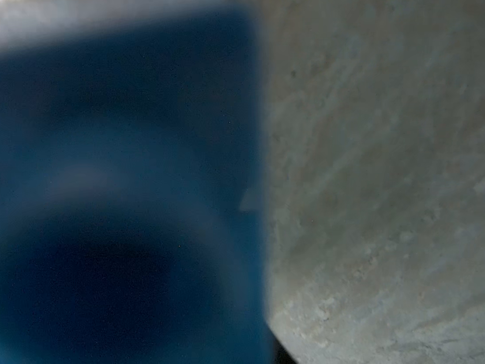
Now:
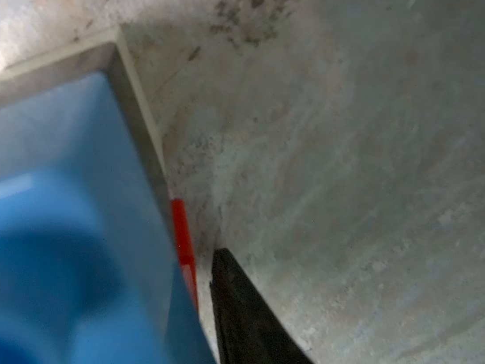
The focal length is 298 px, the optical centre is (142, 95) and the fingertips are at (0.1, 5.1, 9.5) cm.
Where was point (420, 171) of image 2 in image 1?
[462, 135]
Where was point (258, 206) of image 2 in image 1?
[288, 170]
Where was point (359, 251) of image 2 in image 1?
[388, 219]
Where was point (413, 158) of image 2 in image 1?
[456, 121]
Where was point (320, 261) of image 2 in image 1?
[347, 229]
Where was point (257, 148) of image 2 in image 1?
[292, 105]
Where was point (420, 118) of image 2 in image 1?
[470, 77]
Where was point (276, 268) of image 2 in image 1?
[300, 236]
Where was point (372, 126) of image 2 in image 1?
[417, 84]
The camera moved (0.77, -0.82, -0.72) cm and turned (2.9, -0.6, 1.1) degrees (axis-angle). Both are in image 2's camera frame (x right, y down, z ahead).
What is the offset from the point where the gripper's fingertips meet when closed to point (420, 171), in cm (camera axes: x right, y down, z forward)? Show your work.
In image 1: (462, 135)
Lens distortion: small
Corrected for the turn = (462, 135) rotated by (-2.9, 0.6, -1.1) degrees = (472, 145)
Disparity in x = 472 − 420 = 52 px
Pixels from centre = 472 − 142 = 330 px
Depth = (focal length × move right − pixels from centre × move ahead) / disparity = (298 × 0.77 − 330 × (-0.72)) / 52 = (229.46 − (-237.6)) / 52 = 467.06 / 52 = 9.0 cm
Right of the camera = (x − centre x) × depth / focal length = (420 − 142) × 9.0 / 298 = 8.4 cm
Down from the camera = (y − centre y) × depth / focal length = (171 − 95) × 9.0 / 298 = 2.3 cm
Offset = (right, down, depth) − fingertips = (8.4, 2.3, 9.0) − (0.1, 5.1, 9.5) = (8.3, -2.8, -0.5) cm
Between the fingers? no
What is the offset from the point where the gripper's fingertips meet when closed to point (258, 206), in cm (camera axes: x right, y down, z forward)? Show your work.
In image 1: (288, 170)
Lens distortion: small
Corrected for the turn = (288, 170) rotated by (-2.9, 0.6, -1.1) degrees = (296, 184)
Disparity in x = 296 − 258 = 38 px
Pixels from centre = 296 − 142 = 154 px
Depth = (focal length × move right − pixels from centre × move ahead) / disparity = (298 × 0.77 − 154 × (-0.72)) / 38 = (229.46 − (-110.88)) / 38 = 340.34 / 38 = 9.0 cm
Right of the camera ≈ 3.5 cm
Down from the camera ≈ 3.1 cm
Offset = (right, down, depth) − fingertips = (3.5, 3.1, 9.0) − (0.1, 5.1, 9.5) = (3.4, -2.0, -0.5) cm
Between the fingers? no
